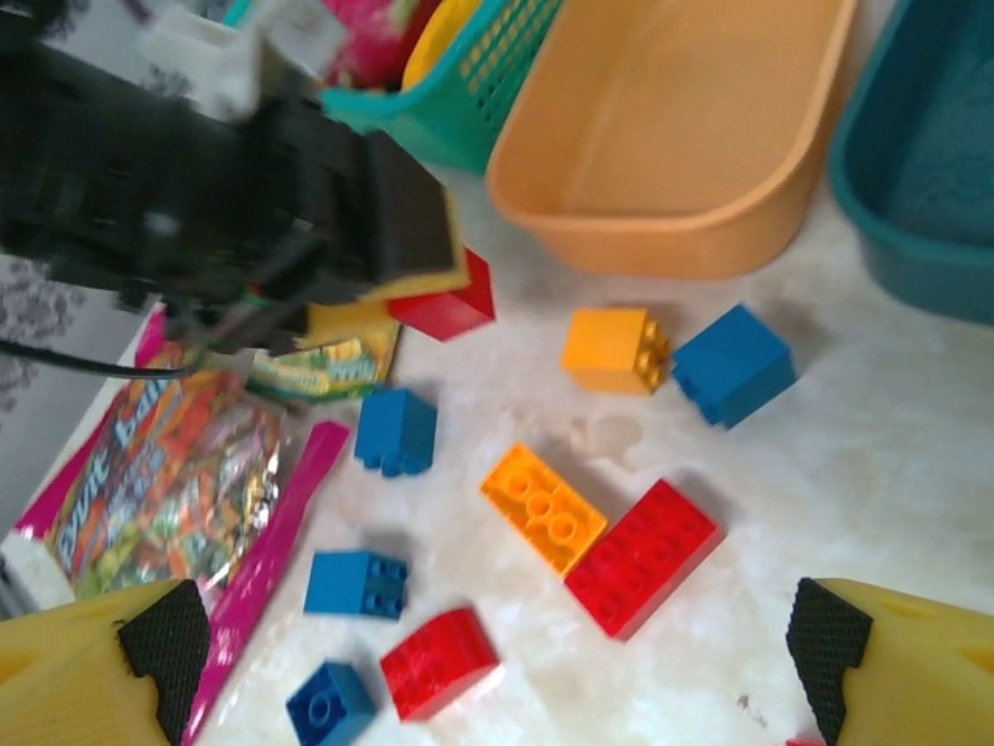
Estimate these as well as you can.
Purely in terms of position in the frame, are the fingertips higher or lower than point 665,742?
higher
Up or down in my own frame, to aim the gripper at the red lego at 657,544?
down
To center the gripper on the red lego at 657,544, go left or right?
right
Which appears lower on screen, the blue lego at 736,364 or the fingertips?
the fingertips
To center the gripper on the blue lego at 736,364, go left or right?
right
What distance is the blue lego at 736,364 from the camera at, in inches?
10.0
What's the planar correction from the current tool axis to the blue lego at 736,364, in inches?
right by 3.9, then down by 1.3
